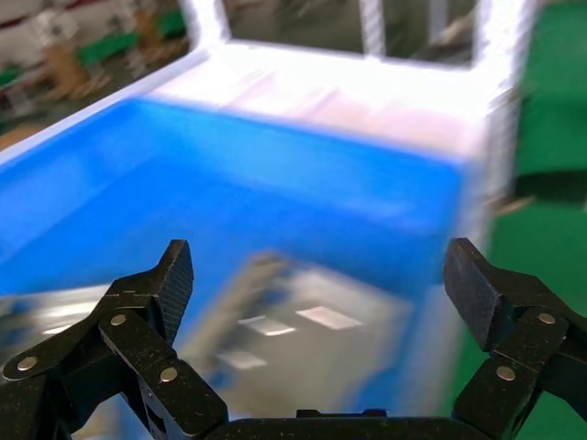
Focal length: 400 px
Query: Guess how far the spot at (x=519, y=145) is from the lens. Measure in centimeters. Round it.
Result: 125 centimeters
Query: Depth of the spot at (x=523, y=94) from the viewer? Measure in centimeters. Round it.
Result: 118 centimeters
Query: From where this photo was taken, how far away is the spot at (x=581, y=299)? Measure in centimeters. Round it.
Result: 56 centimeters
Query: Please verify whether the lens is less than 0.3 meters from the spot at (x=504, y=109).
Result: no
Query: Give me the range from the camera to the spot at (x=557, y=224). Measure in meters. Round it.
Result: 0.68 meters
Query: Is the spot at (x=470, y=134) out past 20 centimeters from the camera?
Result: yes
